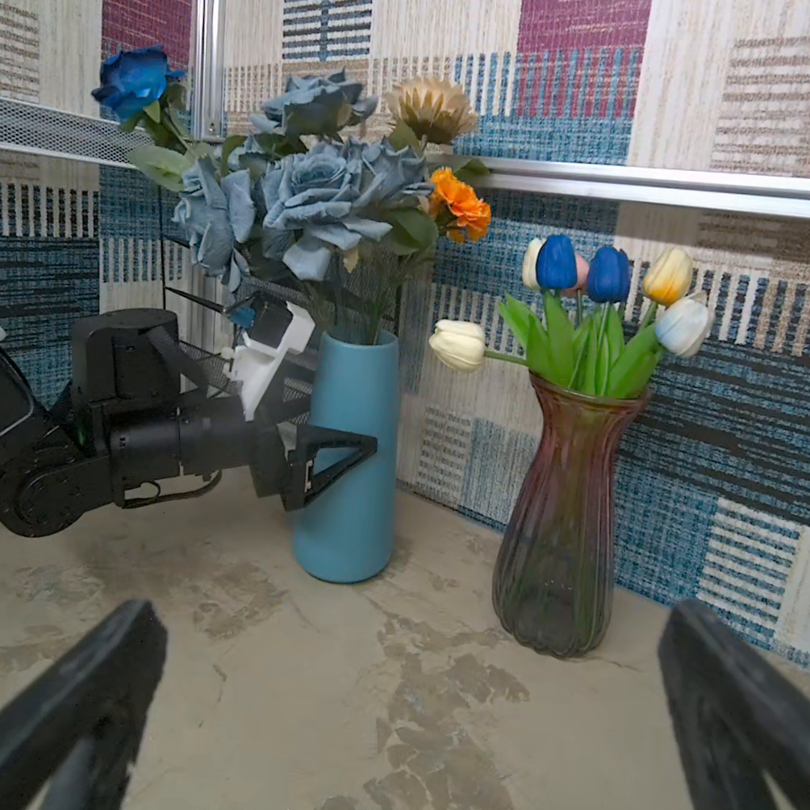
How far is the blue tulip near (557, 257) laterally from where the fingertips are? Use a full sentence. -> The horizontal offset in the image from the tool tip to the blue tulip near (557, 257) is 12.0 cm right.
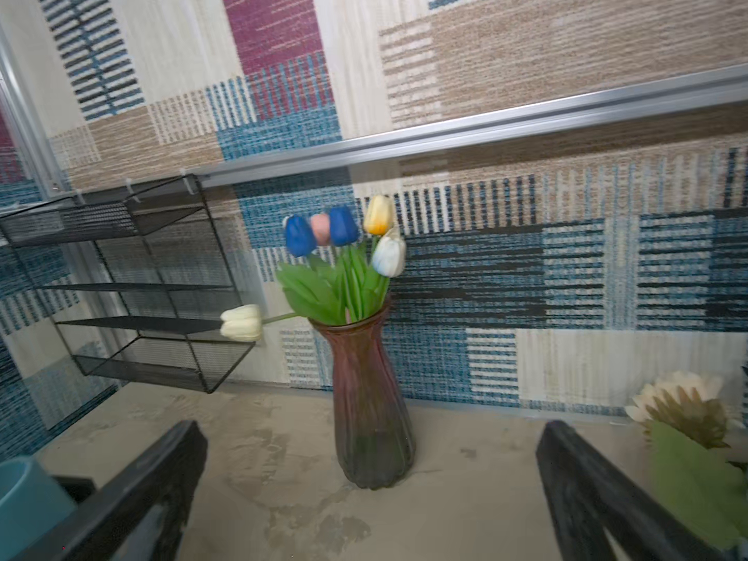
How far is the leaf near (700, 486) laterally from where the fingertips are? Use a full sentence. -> The horizontal offset in the image from the tool tip to the leaf near (700, 486) is 28.6 cm right.
